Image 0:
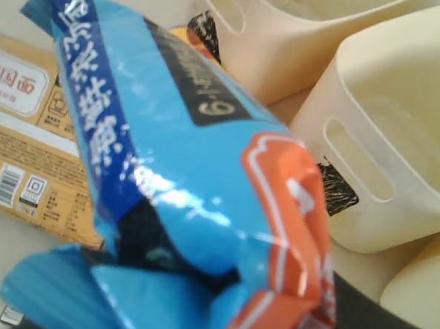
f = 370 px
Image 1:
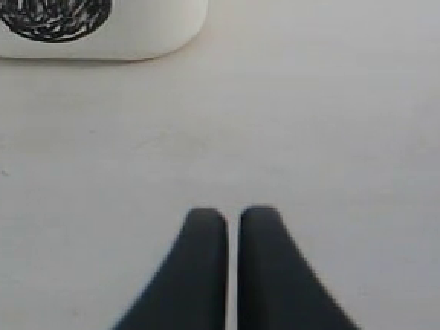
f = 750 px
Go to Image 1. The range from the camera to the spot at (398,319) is 32.1cm.
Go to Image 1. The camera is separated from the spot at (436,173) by 38.3cm.
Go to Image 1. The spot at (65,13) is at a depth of 42.9cm.
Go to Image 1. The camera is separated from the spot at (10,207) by 37.3cm.
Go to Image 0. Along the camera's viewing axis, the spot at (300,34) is 31.5cm out.
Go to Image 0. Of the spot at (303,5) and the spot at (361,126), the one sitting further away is the spot at (303,5).
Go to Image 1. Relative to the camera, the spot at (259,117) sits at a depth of 41.8cm.
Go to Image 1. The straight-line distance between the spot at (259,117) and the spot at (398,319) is 14.2cm.
